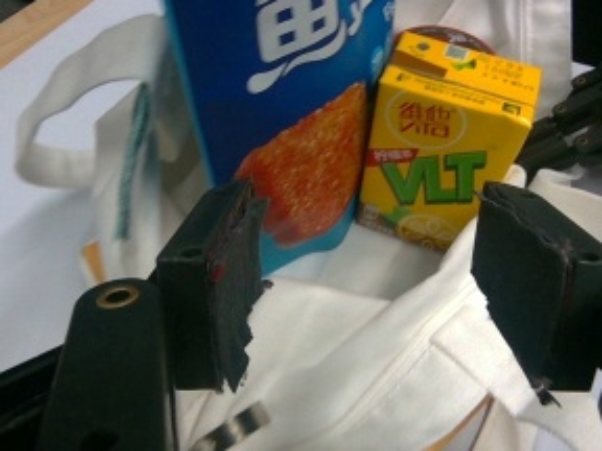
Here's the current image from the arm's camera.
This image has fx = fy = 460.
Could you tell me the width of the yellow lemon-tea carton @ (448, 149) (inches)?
2.4 in
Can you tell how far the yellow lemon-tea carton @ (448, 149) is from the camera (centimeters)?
20.1 cm
